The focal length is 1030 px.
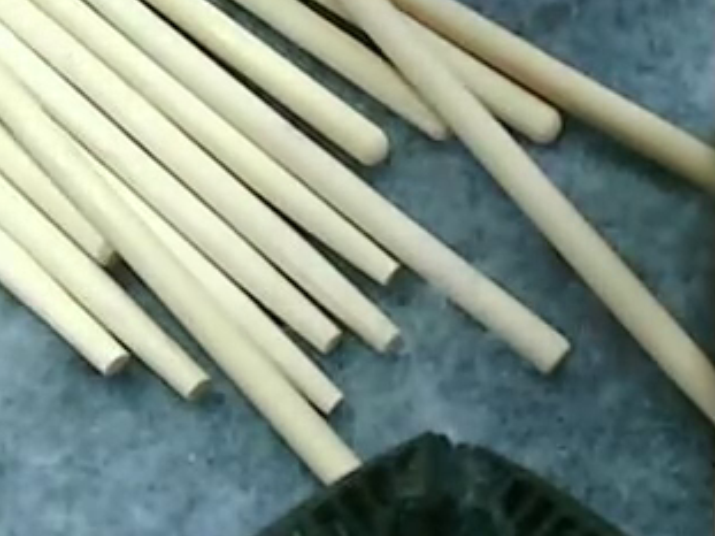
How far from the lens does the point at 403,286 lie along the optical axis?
0.498 feet

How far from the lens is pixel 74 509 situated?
0.511 feet

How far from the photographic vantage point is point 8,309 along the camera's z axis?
16.5 centimetres

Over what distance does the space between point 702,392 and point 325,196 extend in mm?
61

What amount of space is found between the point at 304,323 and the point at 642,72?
0.062 m

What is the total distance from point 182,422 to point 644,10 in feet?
0.302

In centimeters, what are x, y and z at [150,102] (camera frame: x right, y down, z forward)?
(-3.1, -2.5, 16.4)

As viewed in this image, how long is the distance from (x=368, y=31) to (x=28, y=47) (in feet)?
0.174

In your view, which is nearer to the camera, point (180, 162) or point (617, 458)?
point (617, 458)

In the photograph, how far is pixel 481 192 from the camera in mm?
153

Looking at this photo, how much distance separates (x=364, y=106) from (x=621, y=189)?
0.136 ft

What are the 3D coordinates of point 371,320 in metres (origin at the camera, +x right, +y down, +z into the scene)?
(0.002, 0.008, 0.149)

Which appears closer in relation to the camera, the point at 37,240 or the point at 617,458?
the point at 617,458

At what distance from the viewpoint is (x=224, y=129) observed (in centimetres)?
16.0

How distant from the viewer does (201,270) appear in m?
0.155

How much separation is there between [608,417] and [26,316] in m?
0.087

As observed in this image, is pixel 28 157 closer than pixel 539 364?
No

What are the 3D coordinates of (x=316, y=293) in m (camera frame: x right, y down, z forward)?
(-0.006, 0.004, 0.152)

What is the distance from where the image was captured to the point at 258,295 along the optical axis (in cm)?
15.4

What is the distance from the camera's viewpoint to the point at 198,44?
0.551 feet

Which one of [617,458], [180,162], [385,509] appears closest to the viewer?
[385,509]

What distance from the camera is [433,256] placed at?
0.485 feet

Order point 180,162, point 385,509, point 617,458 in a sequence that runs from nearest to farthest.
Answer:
point 385,509 < point 617,458 < point 180,162
